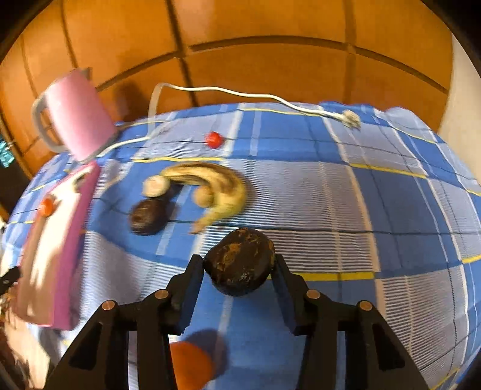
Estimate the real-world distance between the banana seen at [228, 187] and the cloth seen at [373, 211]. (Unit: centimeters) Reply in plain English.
Going straight from the banana seen at [228, 187] to the cloth seen at [373, 211] covers 16.6 centimetres.
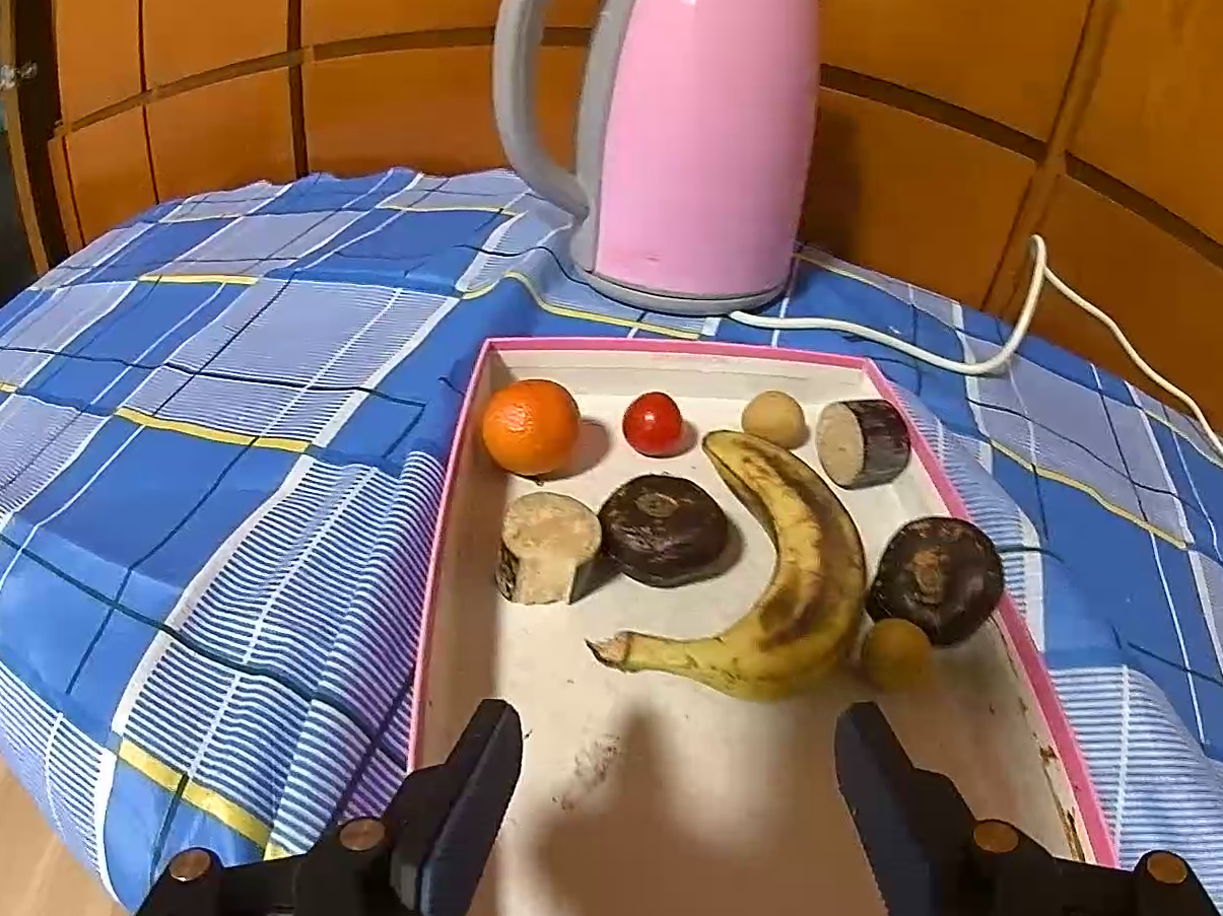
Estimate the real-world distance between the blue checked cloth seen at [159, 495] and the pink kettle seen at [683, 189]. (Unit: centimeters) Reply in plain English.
Going straight from the blue checked cloth seen at [159, 495] to the pink kettle seen at [683, 189] covers 30.8 centimetres.
